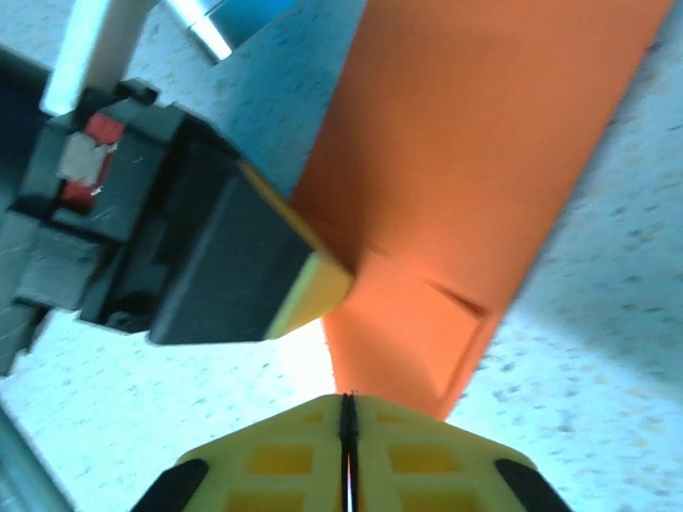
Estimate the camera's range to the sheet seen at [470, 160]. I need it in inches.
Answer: 5.6
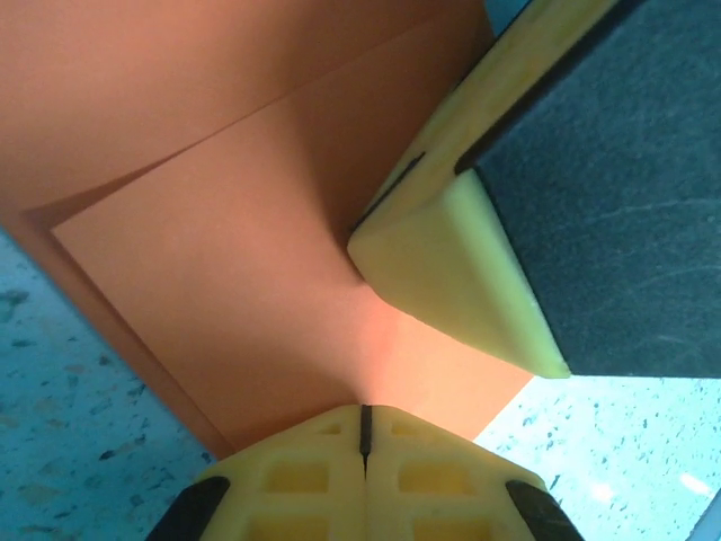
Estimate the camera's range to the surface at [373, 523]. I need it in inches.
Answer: 2.1
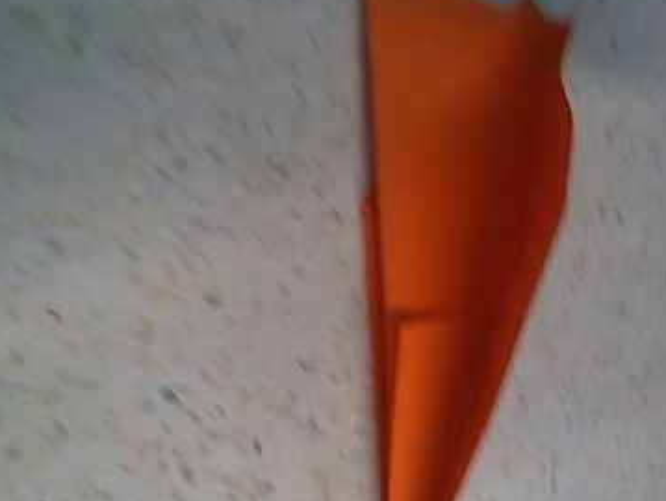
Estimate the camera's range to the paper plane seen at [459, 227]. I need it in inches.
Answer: 9.0
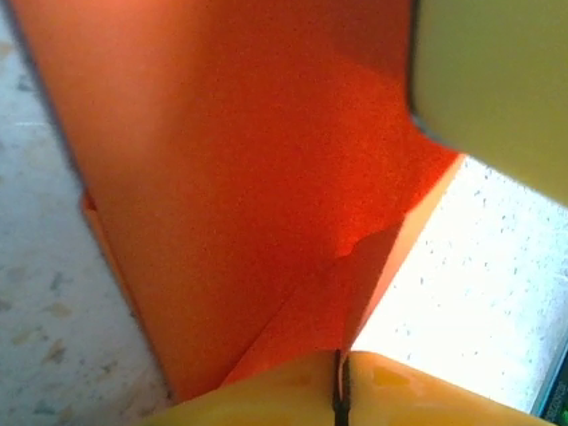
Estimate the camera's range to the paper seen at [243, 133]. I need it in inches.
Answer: 3.1
